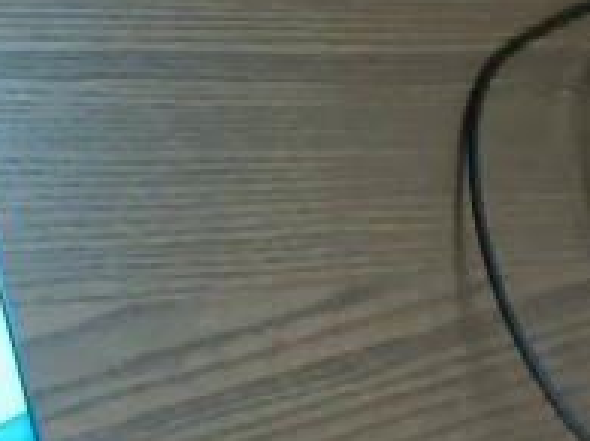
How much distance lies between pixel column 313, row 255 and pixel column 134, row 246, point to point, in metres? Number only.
0.078
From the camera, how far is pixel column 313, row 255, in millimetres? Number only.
400
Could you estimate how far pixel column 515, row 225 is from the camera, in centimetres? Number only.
46.2
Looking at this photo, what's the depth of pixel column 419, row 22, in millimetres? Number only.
431
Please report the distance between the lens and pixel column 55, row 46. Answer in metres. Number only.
0.338
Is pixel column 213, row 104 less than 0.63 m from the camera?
yes
